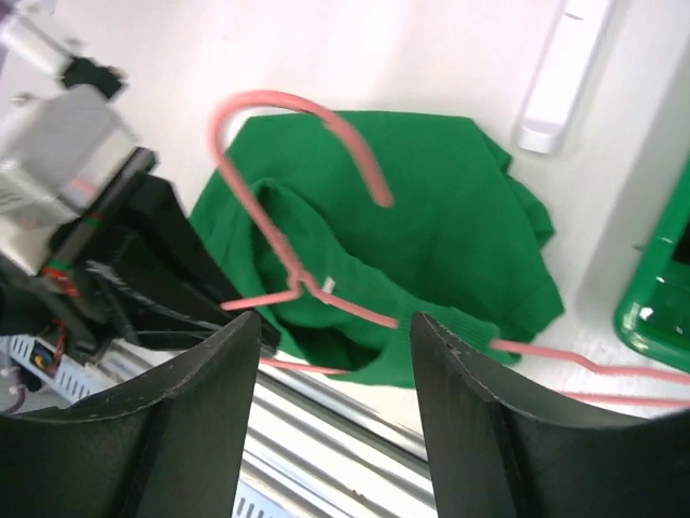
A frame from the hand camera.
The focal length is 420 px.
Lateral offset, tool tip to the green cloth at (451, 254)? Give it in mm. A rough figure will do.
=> 81 right
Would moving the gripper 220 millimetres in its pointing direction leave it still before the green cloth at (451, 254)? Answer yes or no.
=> No
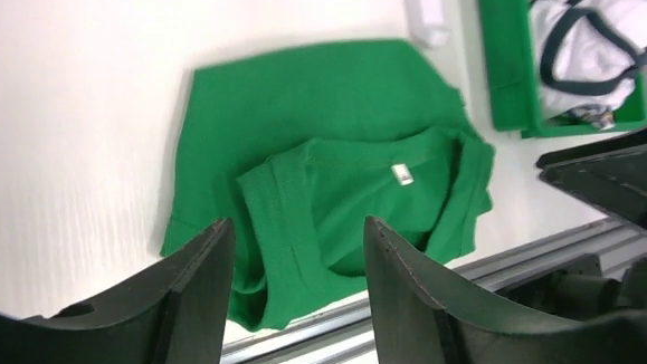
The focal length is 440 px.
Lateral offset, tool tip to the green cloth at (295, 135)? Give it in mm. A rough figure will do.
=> 2 left
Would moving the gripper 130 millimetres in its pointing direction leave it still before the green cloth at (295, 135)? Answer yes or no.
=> Yes
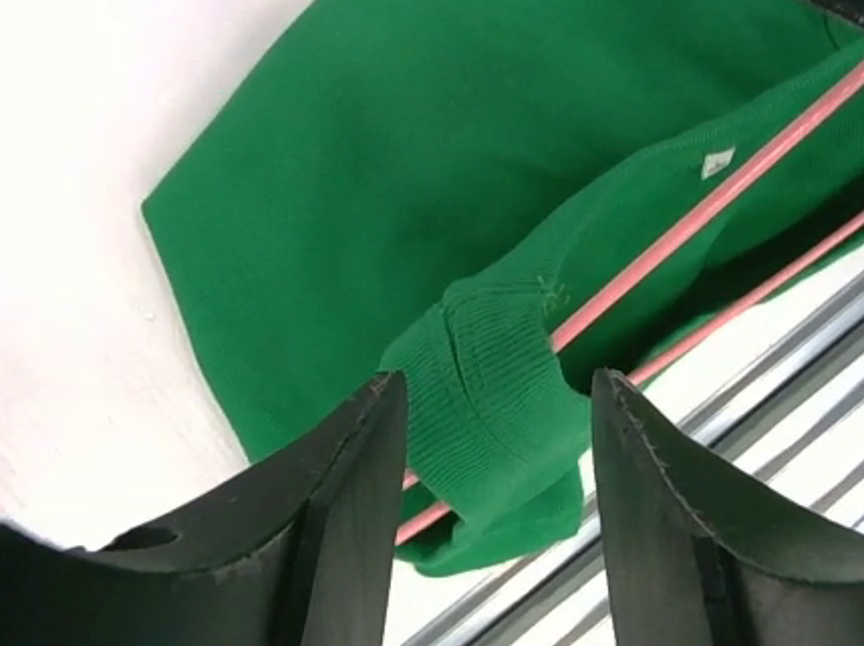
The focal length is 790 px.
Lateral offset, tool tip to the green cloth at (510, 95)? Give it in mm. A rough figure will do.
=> 4 right
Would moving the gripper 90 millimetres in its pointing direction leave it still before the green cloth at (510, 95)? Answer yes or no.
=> Yes
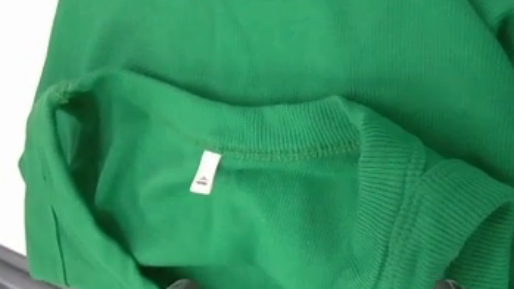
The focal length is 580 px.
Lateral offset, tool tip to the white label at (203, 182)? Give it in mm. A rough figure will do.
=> 49 left
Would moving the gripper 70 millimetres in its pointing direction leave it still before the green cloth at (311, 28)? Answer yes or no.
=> Yes
